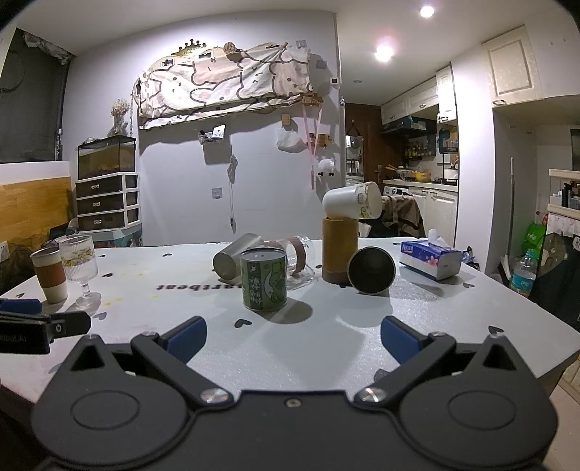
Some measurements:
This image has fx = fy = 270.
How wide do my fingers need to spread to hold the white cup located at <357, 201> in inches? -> 2.2 in wide.
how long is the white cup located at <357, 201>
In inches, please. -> Maybe 4.1 in.
